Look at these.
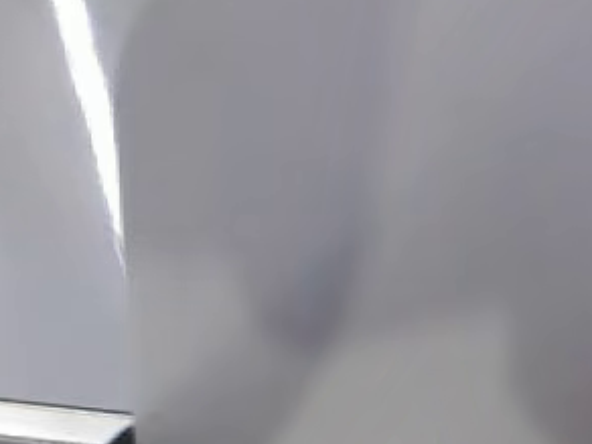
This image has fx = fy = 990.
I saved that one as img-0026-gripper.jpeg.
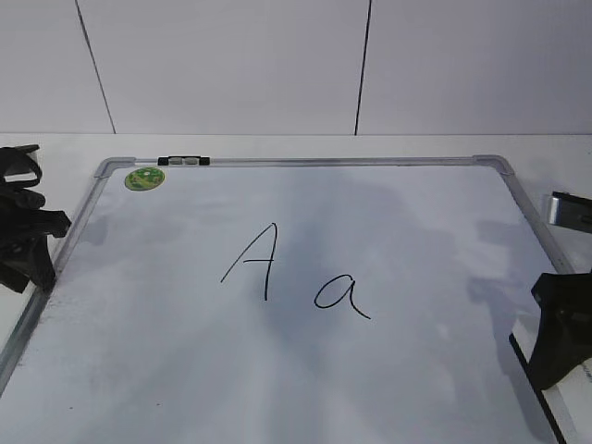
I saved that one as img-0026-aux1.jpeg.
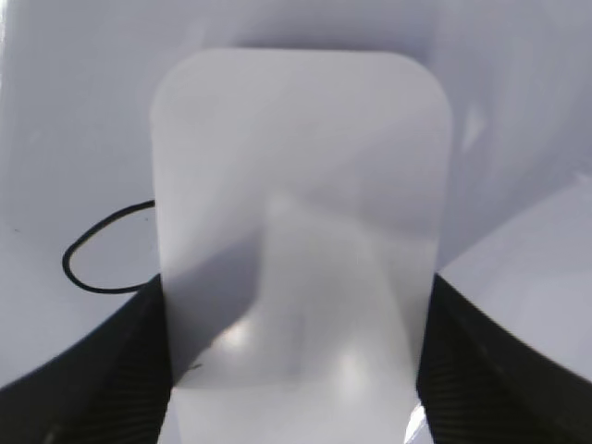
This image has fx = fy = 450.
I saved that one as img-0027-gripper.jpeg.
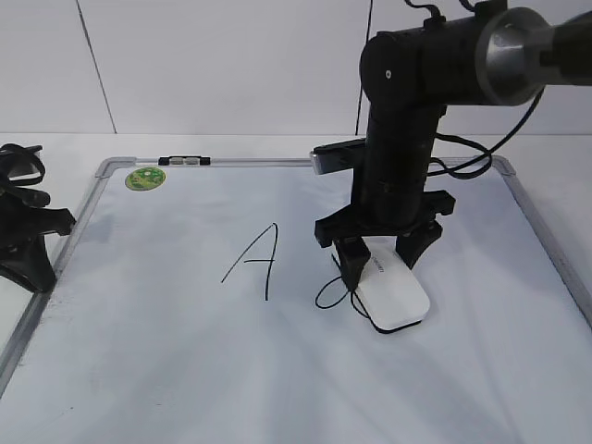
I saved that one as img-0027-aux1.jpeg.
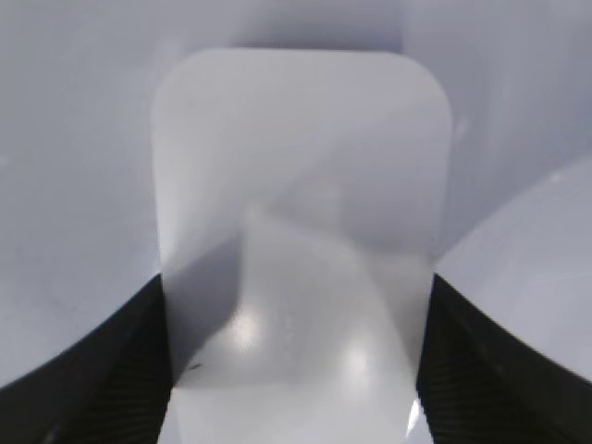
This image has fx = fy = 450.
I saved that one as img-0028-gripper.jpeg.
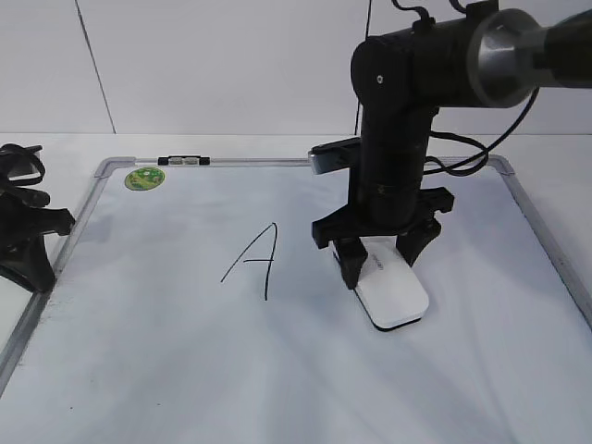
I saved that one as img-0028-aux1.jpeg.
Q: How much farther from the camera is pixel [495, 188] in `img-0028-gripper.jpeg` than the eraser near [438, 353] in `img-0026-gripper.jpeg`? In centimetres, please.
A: 3.8
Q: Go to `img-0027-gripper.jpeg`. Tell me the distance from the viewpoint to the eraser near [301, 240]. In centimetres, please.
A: 9.6
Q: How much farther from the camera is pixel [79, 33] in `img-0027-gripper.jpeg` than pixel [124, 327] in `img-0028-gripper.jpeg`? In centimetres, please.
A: 2.8
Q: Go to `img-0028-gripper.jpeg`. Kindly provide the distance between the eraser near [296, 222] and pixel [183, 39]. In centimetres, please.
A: 5.7
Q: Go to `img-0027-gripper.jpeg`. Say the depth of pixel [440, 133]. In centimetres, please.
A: 9.1
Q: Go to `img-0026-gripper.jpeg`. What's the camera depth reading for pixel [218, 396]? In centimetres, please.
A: 9.8
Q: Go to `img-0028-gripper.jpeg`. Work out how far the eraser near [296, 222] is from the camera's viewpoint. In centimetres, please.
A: 9.5
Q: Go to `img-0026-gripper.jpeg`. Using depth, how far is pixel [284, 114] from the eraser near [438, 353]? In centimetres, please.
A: 2.7
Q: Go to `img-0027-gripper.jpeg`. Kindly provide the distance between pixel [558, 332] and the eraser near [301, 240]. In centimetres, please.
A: 10.1
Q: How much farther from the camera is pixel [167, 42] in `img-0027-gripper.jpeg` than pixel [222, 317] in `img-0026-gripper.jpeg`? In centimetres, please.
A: 2.0
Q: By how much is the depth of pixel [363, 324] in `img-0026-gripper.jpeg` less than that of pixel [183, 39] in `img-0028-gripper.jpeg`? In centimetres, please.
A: 2.1
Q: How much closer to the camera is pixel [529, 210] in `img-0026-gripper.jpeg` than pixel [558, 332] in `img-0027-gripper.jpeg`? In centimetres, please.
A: 5.6
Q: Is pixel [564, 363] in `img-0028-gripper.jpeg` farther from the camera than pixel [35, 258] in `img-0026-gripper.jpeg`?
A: No.
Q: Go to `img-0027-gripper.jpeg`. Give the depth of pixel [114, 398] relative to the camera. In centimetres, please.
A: 7.6
